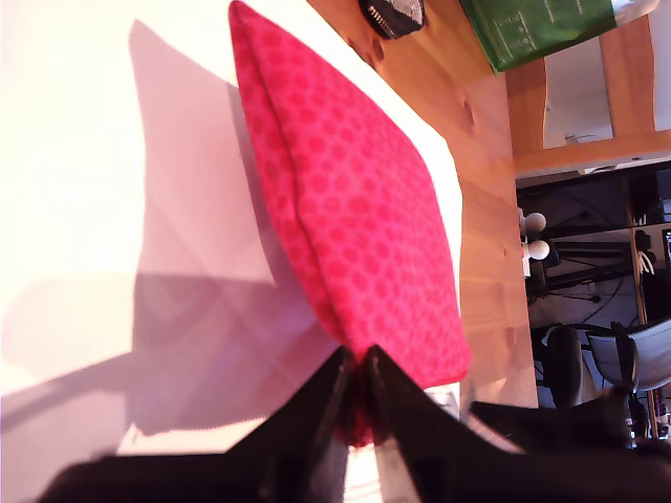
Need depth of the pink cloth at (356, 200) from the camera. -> ~0.136 meters
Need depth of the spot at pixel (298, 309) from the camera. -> ~0.217 meters
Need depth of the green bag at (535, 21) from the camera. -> ~0.485 meters
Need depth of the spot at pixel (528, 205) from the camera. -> ~2.669 meters
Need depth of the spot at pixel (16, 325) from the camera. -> ~0.123 meters
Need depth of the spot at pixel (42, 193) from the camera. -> ~0.133 meters
